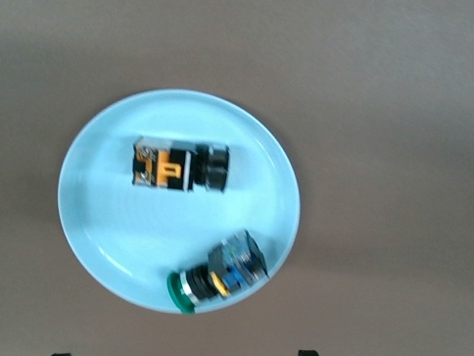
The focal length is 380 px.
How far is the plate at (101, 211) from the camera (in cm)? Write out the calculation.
Real size ~ 18.6 cm
Edge pixels: (62, 163), (294, 240)
Size in pixels = sqrt((294 - 62)**2 + (240 - 163)**2) = 244 px
Depth = focal length * real size / size in pixels = 380 * 18.6 / 244 = 29.0 cm
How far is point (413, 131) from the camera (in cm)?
28.3
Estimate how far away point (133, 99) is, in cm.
25.9
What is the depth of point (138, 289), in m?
0.327
